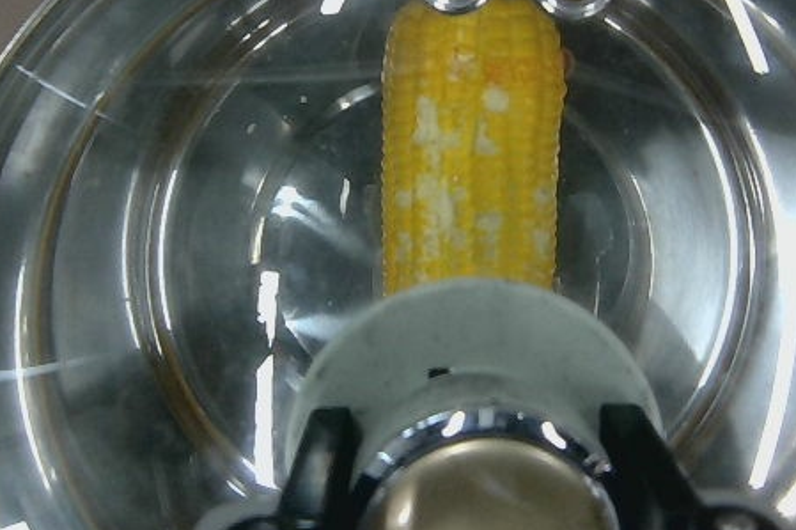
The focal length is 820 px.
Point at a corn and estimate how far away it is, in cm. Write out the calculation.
Pixel: (474, 87)
Endpoints: (384, 142), (558, 145)
Span in pixels = sqrt((558 - 384)^2 + (145 - 142)^2) = 174 px
Real span: about 4.7 cm
Depth = focal length * real span / span in pixels = 820 * 4.7 / 174 = 22.1 cm
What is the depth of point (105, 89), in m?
0.190
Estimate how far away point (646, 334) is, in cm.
26.9
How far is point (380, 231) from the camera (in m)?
0.284
